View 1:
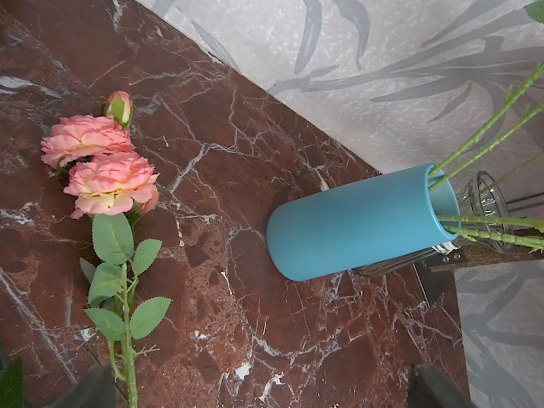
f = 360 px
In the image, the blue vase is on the right.
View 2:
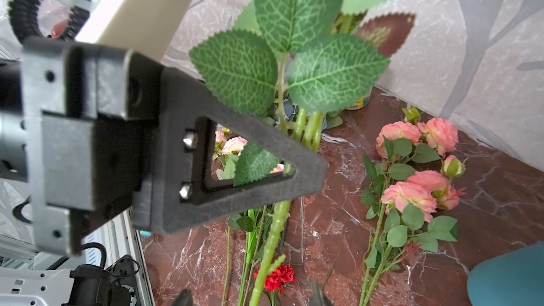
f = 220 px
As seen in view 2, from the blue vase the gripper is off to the left.
